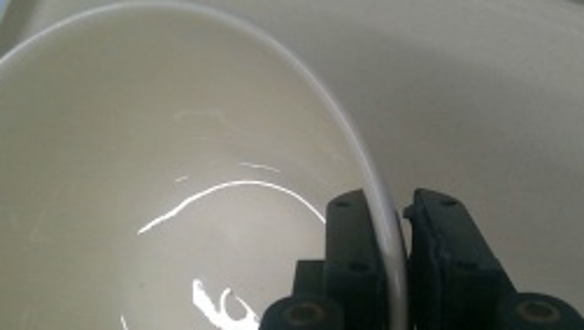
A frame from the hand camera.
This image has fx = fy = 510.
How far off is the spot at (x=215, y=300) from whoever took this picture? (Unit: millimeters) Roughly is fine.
149 millimetres
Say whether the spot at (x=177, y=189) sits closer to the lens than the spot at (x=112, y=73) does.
No
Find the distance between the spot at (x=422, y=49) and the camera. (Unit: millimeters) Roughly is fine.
171 millimetres
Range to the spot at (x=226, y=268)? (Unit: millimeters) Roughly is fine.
148 millimetres
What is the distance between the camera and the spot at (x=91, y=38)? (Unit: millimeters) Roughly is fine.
100 millimetres
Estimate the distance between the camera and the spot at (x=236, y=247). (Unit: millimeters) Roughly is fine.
148 millimetres
